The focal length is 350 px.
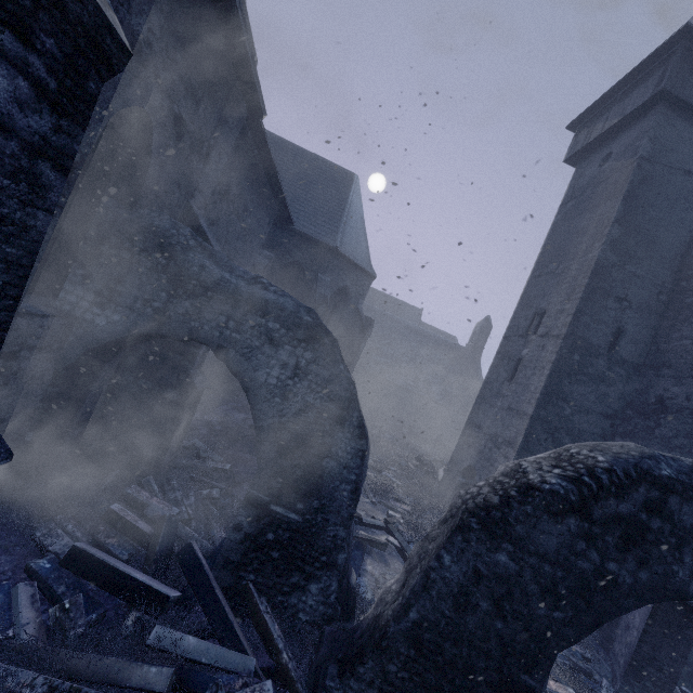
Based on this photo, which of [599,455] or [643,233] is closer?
[599,455]

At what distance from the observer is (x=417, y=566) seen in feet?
12.2

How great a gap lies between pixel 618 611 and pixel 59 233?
7.19 m

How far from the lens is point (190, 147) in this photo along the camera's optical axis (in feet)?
17.5

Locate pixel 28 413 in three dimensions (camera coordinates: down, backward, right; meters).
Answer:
(0.85, -4.41, -4.05)

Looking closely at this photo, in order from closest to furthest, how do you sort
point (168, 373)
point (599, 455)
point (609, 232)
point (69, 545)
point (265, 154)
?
point (599, 455) < point (69, 545) < point (168, 373) < point (265, 154) < point (609, 232)

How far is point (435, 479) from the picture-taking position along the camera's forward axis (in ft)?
47.2

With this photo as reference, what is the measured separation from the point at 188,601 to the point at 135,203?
16.3 feet

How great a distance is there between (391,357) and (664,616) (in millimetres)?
25677

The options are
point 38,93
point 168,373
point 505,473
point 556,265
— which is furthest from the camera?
point 556,265

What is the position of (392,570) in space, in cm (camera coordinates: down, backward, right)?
(455, -705, 94)

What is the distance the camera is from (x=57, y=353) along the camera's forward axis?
4.47 m

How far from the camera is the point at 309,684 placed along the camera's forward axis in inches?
146

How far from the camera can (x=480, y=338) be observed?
35.9 m

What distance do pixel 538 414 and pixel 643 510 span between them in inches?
261

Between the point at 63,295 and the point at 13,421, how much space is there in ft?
5.47

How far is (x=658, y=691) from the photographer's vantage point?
592cm

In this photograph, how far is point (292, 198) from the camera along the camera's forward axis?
15602mm

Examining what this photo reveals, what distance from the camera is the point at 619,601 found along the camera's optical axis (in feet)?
10.6

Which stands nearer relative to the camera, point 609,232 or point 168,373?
point 168,373

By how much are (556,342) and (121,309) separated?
405 inches

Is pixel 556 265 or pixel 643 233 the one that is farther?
pixel 556 265

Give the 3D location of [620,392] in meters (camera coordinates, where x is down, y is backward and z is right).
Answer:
(1.28, -9.62, 7.62)
